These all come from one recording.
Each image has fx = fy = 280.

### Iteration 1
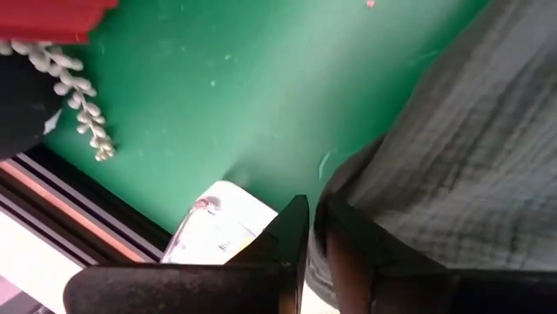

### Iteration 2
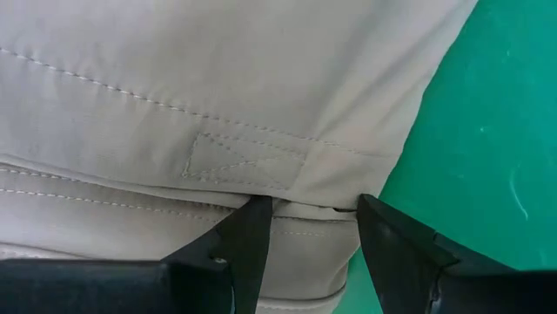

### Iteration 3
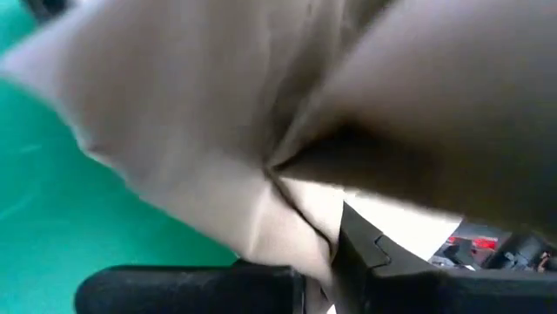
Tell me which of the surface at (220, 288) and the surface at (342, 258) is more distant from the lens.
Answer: The surface at (342, 258).
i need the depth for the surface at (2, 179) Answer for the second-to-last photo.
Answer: 96 millimeters.
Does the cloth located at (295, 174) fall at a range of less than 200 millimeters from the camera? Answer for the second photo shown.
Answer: Yep.
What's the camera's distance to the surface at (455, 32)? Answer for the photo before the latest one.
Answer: 99 millimeters.
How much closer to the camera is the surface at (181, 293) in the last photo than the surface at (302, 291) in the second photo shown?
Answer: 83 millimeters.
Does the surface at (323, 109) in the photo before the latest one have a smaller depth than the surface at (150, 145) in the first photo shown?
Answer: Yep.
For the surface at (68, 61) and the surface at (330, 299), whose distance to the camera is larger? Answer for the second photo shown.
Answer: The surface at (330, 299).
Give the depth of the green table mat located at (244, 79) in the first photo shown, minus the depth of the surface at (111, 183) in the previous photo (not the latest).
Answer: 78 millimeters.
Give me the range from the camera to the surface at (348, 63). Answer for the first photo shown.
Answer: 161 millimeters.
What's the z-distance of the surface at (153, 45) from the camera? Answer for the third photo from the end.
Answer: 182 millimeters.
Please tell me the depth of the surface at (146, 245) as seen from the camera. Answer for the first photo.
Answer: 222 millimeters.
